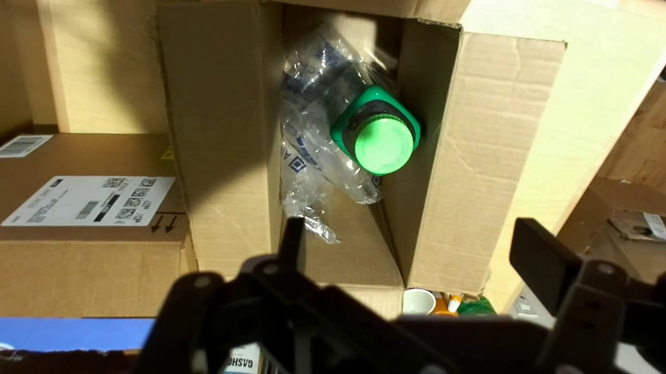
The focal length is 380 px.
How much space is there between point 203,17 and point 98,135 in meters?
0.408

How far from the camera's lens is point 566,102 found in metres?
0.602

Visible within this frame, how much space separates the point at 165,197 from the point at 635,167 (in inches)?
73.81

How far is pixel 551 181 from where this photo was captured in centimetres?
68.0

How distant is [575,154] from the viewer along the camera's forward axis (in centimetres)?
65.2

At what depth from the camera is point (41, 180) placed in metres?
0.470

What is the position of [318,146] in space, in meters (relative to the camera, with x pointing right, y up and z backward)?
(-0.023, 0.054, -0.500)

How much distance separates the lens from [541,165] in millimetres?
662

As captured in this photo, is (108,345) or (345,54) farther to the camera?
(345,54)

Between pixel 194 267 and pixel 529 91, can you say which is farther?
pixel 194 267

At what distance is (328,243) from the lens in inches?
19.47

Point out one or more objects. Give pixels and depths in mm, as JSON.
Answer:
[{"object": "bottle", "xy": [384, 145], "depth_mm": 370}]

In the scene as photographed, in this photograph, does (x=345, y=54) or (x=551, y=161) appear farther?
(x=551, y=161)

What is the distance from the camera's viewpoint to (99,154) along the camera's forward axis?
0.541 metres

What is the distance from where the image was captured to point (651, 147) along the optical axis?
1.568 metres

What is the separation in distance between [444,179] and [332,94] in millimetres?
191

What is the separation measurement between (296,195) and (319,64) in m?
0.177

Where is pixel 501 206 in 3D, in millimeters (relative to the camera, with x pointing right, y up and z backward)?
(168, -19, -388)
